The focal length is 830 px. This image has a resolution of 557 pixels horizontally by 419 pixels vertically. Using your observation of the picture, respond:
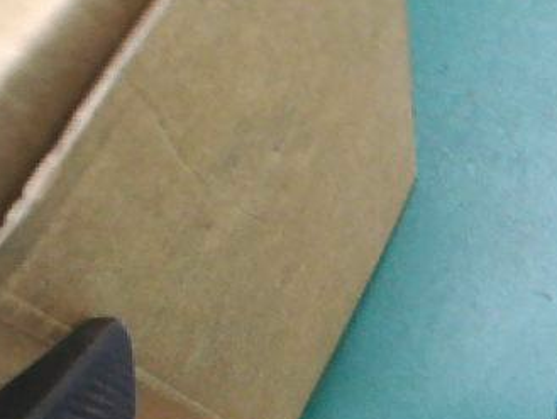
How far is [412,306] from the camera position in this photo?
27.3 centimetres

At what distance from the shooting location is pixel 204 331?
0.165 metres

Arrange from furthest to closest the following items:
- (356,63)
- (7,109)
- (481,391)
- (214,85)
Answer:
1. (481,391)
2. (356,63)
3. (214,85)
4. (7,109)

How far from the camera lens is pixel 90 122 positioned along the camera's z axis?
0.340 ft

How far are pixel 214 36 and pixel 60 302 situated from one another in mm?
42

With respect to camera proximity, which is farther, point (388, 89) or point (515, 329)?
point (515, 329)

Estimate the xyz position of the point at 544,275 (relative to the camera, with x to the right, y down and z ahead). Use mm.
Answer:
(85, 21, 266)

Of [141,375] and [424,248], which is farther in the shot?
[424,248]

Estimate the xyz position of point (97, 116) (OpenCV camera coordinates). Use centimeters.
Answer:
(-2.2, -1.1, 10.4)

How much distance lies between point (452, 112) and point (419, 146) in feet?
0.055

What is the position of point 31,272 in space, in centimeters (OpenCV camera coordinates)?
(-3.0, 0.8, 10.7)

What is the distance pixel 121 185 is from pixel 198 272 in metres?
0.038

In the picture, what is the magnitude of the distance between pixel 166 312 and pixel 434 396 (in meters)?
0.143

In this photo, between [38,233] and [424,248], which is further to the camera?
[424,248]

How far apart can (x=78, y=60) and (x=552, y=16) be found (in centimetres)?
22.7

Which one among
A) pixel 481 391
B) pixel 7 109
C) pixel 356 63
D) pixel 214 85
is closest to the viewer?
pixel 7 109

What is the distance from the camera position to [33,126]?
98mm

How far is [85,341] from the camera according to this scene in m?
0.111

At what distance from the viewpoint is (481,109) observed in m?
0.283

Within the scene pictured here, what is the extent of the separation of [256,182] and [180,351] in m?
0.034

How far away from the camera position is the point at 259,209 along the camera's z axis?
162 mm

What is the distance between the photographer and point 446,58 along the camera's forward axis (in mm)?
291

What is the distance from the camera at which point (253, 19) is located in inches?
4.96
